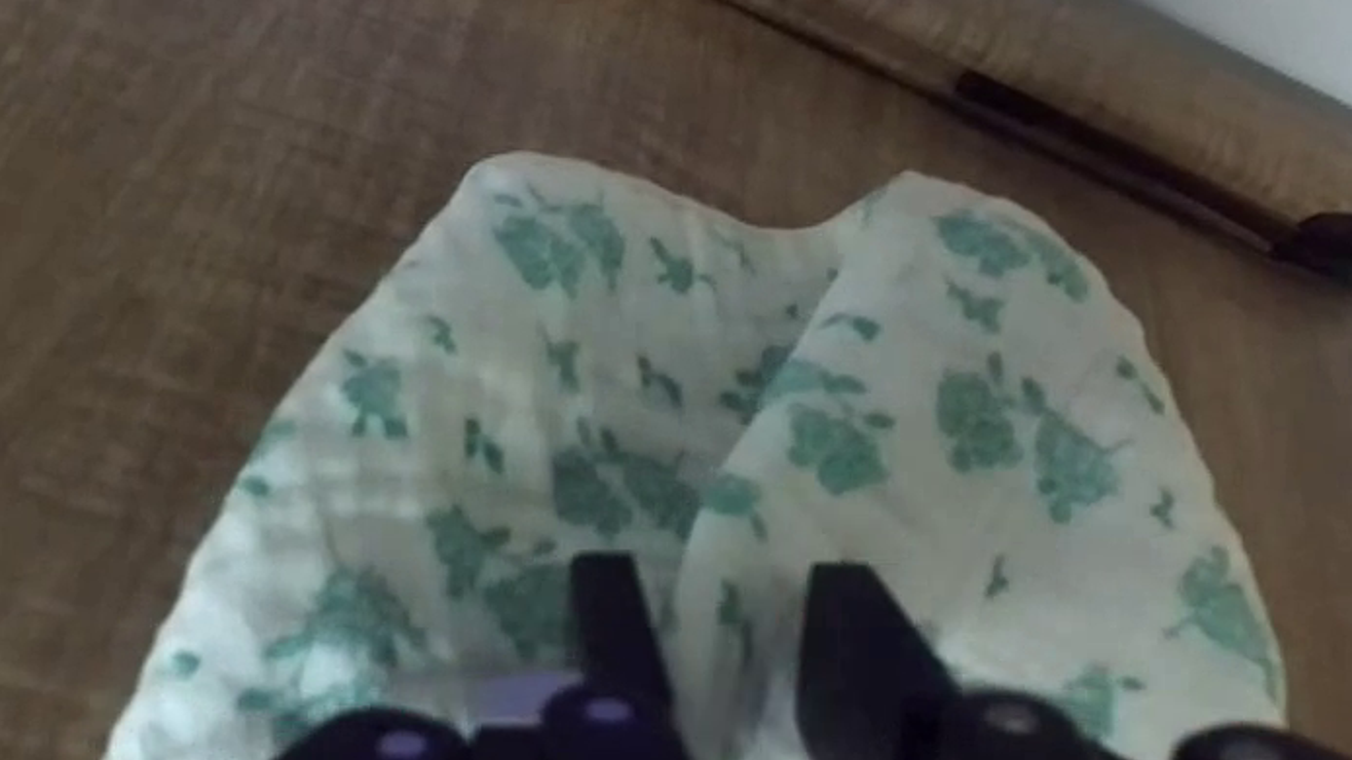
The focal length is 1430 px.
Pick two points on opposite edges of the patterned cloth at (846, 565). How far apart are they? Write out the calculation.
True size ≈ 13.2 cm
Opposite edges: (220, 514), (1257, 600)
Size in pixels = √((1257 - 220)² + (600 - 514)²) = 1041 px
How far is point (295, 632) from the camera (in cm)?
16.9
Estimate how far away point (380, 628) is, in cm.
16.9
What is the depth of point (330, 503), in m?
0.177
